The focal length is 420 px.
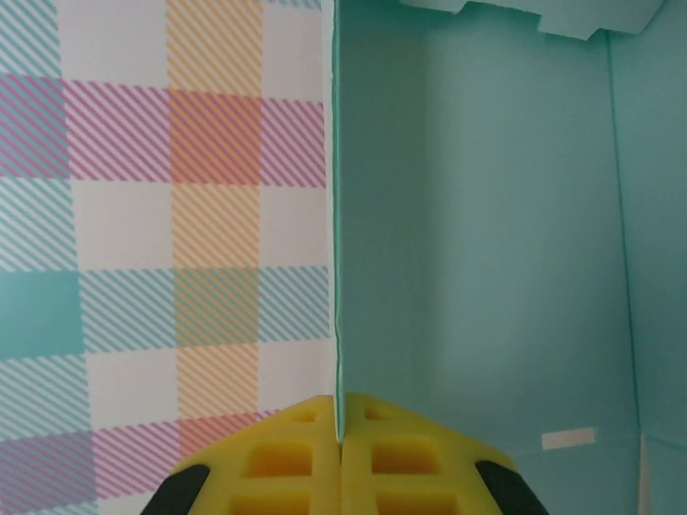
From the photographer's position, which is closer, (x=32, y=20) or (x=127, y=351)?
(x=32, y=20)

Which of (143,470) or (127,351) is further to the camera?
(143,470)

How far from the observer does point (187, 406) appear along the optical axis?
46.4 cm

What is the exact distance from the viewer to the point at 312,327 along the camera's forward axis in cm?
48.9

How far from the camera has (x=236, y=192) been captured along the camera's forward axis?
0.432 meters

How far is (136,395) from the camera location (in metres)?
0.444

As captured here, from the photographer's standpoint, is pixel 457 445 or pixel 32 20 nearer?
pixel 457 445

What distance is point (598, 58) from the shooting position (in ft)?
0.410

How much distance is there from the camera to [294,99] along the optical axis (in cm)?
42.8

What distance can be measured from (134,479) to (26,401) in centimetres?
14.1

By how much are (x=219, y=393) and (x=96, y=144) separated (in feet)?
0.937

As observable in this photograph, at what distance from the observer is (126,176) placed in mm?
398

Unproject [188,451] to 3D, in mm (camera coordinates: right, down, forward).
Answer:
(-169, 218, 475)

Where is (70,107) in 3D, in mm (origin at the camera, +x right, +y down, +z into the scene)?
(-239, -135, 373)

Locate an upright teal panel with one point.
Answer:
(483, 247)

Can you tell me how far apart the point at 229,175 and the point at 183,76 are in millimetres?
100

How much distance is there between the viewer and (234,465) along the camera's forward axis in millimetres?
64
